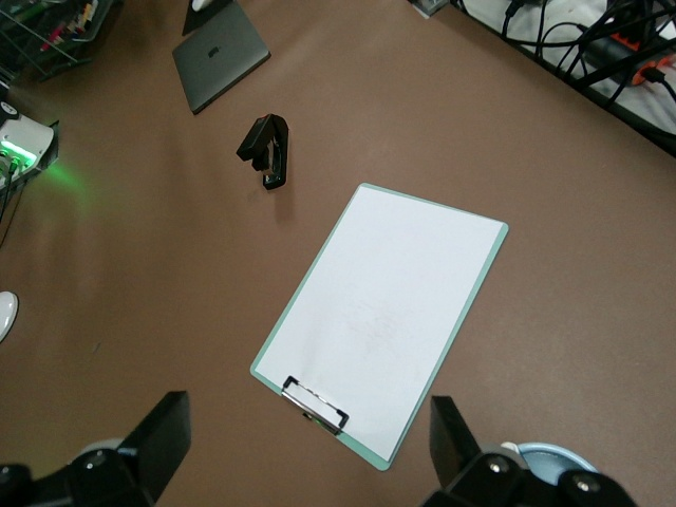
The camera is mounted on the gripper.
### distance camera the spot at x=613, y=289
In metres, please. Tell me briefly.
The range from the camera to the spot at x=613, y=289 is 0.405 m.

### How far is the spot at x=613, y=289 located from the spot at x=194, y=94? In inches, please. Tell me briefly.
The 3D distance between the spot at x=613, y=289 and the spot at x=194, y=94 comes to 34.5 in.

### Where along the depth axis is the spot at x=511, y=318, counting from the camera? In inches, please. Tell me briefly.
The z-distance from the camera to the spot at x=511, y=318 is 17.1 in.

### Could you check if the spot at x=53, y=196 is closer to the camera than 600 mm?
no

